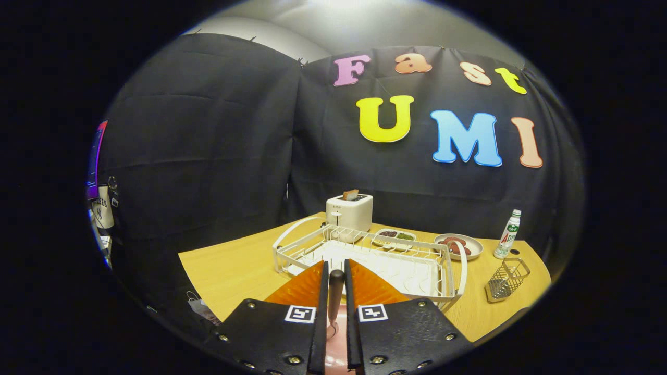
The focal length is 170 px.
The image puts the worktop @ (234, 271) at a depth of 355 millimetres.
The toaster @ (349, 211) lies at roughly 568 millimetres from the camera.
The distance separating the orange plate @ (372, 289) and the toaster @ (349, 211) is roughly 475 millimetres.
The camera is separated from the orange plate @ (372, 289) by 93 millimetres.
